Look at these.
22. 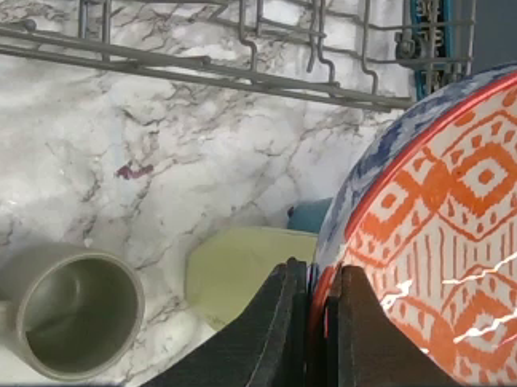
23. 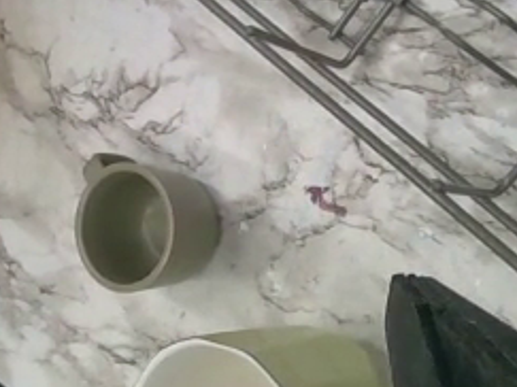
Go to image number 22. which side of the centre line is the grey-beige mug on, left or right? left
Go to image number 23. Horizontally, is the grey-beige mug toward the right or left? left
